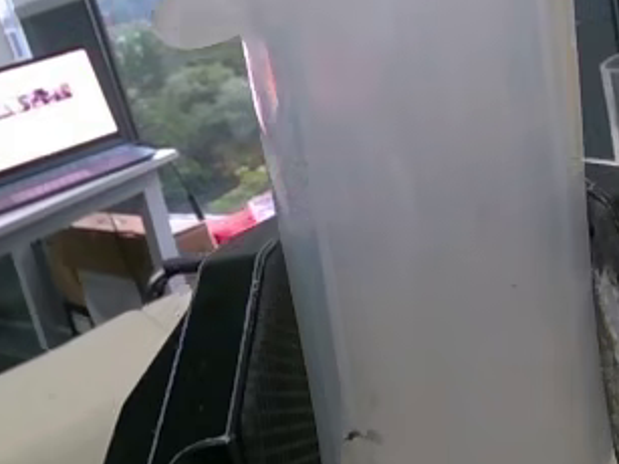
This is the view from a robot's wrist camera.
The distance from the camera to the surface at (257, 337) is 7.3 cm.
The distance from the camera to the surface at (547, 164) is 7.5 cm.
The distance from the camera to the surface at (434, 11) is 7.0 cm.
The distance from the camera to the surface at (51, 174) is 127.2 cm.
